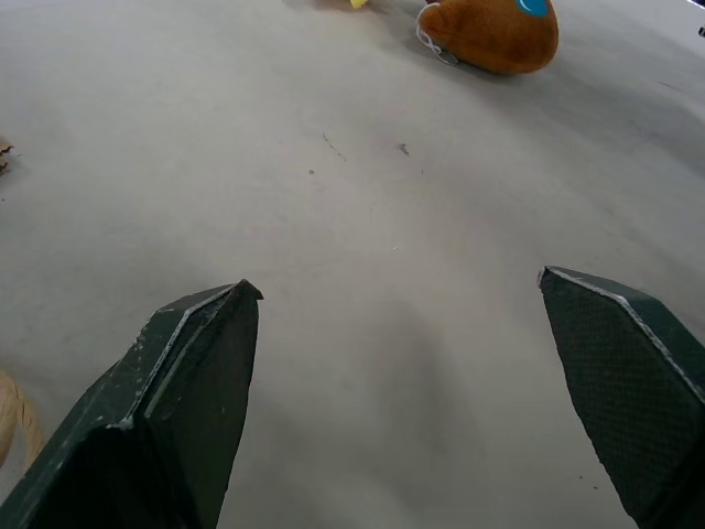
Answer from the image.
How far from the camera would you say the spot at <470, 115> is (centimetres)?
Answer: Approximately 24.6 centimetres
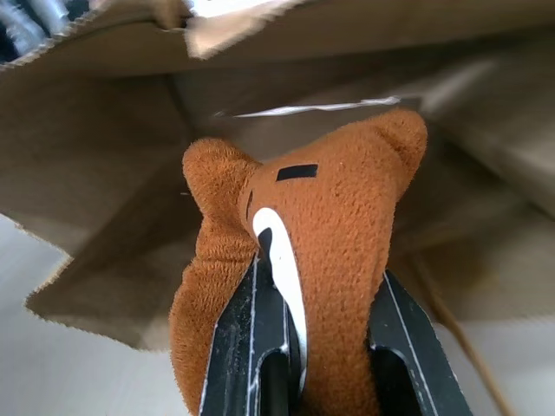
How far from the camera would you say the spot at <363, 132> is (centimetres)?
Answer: Approximately 8.2 centimetres
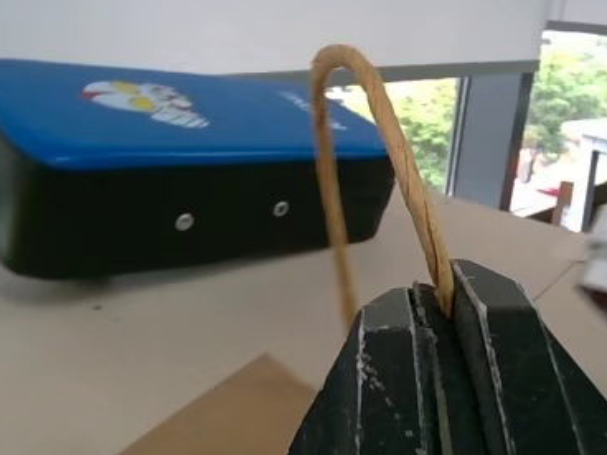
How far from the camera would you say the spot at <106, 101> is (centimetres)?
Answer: Approximately 51.3 centimetres
